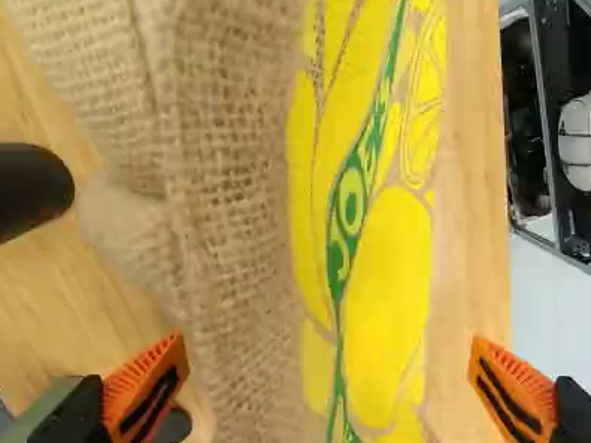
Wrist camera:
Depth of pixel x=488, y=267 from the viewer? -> 14 in.
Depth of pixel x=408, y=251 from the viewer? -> 10 in.
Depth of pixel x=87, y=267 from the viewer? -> 15 in.
